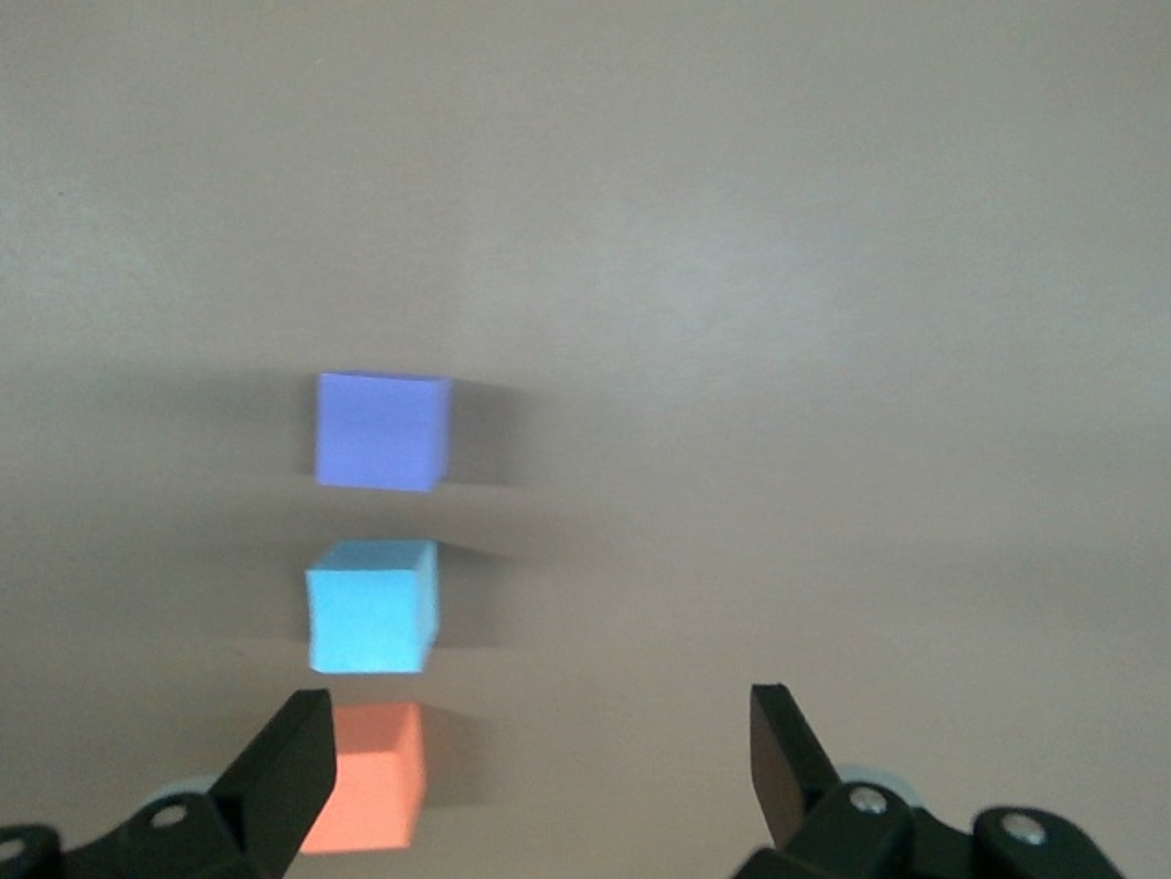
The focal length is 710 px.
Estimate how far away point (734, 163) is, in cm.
41.2
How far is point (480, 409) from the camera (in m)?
0.429
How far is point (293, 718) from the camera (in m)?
0.134
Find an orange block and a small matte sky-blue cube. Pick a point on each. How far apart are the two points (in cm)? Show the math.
Orange block: at (372, 810), depth ≈ 40.8 cm
Small matte sky-blue cube: at (372, 586), depth ≈ 38.3 cm
Gap in the image plane ≈ 13.5 cm
Depth gap = 40.8 - 38.3 = 2.5 cm
Straight-line distance = √(gap in the image plane² + depth gap²) = √(13.5² + 2.5²) = 13.7 cm
